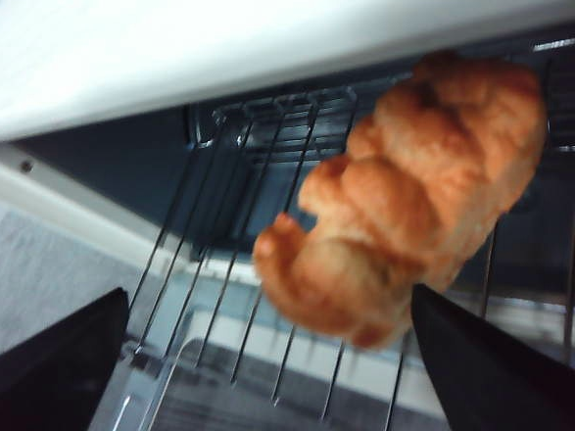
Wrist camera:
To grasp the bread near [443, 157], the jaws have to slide right.
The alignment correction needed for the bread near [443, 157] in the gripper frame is 48 millimeters right and 37 millimeters up.
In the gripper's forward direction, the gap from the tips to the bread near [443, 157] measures 15 millimeters.
